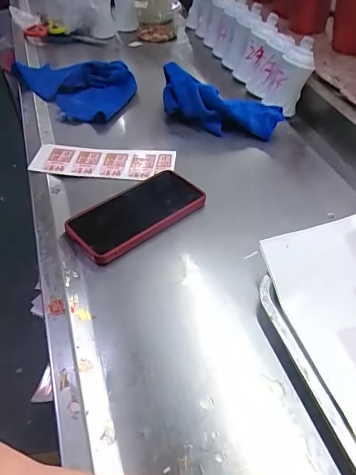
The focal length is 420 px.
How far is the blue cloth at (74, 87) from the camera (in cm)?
76.5
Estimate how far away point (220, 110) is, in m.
0.659
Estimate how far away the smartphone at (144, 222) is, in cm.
51.6
